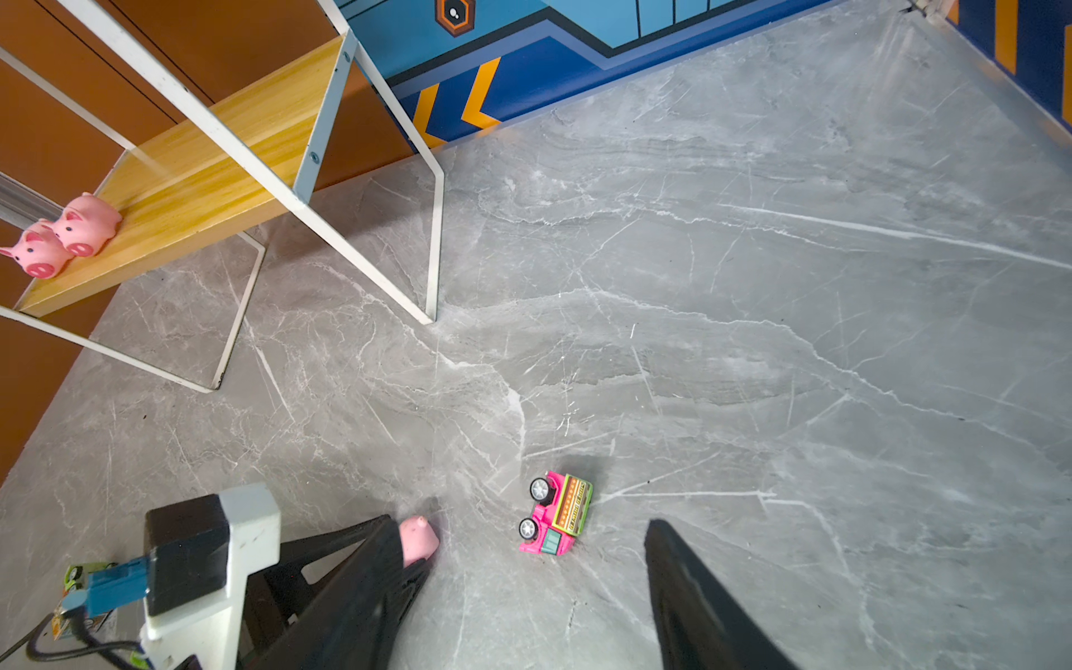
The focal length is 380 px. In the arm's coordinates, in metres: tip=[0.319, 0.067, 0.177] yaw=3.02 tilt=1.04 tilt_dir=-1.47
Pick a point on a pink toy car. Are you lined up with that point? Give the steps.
Pink toy car: pixel (549, 531)
Spot straight below the gripper: (613, 550)
Offset right in the image ≈ -0.033 m
Offset up in the image ≈ 0.009 m
Image right, in the arm's axes = (cos(yaw), sin(yaw)) = (cos(3.02), sin(3.02)) = (-0.993, 0.121)
Image up, in the arm's axes = (-sin(yaw), cos(yaw)) = (-0.121, -0.993)
Move = offset right × image right + offset up × image up = -0.033 × (-0.993, 0.121) + 0.009 × (-0.121, -0.993) = (0.032, -0.013) m
Target = tip + move = (0.319, 0.067) + (0.032, -0.013) = (0.351, 0.054) m
Length of the move = √(0.032² + (-0.013)²) = 0.035 m
Lined up (within 0.02 m)? 0.035 ≥ 0.02, so no
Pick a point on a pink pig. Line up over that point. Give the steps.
Pink pig: pixel (84, 229)
Spot straight below the gripper: (613, 550)
Offset right in the image ≈ -0.346 m
Offset up in the image ≈ 0.200 m
Image right, in the arm's axes = (cos(yaw), sin(yaw)) = (cos(3.02), sin(3.02)) = (-0.993, 0.121)
Image up, in the arm's axes = (-sin(yaw), cos(yaw)) = (-0.121, -0.993)
Move = offset right × image right + offset up × image up = -0.346 × (-0.993, 0.121) + 0.200 × (-0.121, -0.993) = (0.319, -0.240) m
Target = tip + move = (0.319, 0.067) + (0.319, -0.240) = (0.638, -0.173) m
Length of the move = √(0.319² + (-0.240)²) = 0.399 m
Lined up to begin with (within 0.02 m)? 0.399 ≥ 0.02, so no
